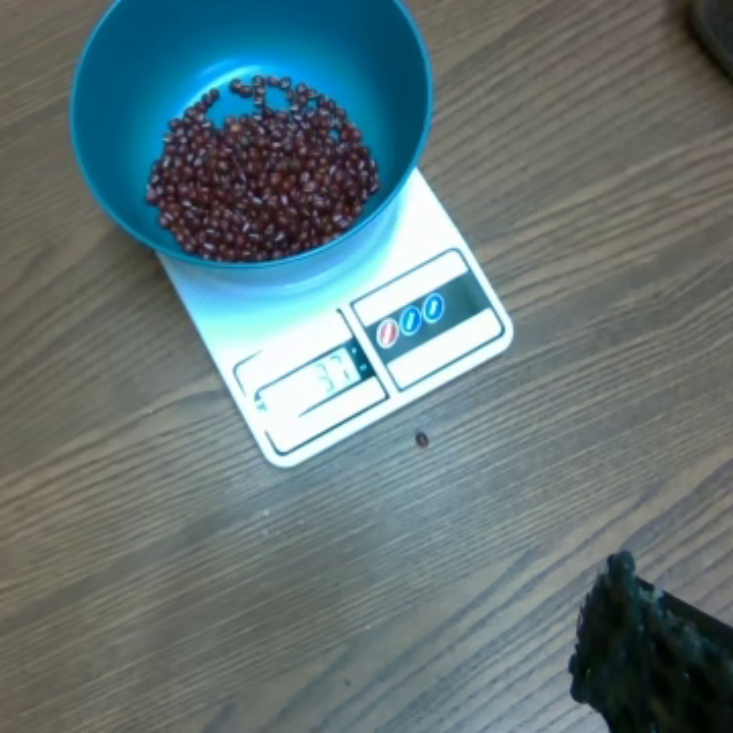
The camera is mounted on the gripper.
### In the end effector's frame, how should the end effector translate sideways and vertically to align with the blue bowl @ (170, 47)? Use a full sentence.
The sideways and vertical offset from the gripper's axis to the blue bowl @ (170, 47) is 2.3 inches left and 2.8 inches up.

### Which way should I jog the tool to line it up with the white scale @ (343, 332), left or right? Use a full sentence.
With respect to the fingers, the white scale is located on the right.

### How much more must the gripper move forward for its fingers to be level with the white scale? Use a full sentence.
The along-axis distance from the fingertips to the white scale works out to 10.3 inches.

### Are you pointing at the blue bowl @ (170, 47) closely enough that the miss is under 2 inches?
nope

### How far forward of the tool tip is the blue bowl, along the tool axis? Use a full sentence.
Measured along the approach axis, the fingertips are short of the blue bowl by 12.6 inches.

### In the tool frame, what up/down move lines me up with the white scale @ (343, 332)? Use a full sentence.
The up/down move of the end effector in its own frame that lines it up with the white scale @ (343, 332) is 2.7 inches down.

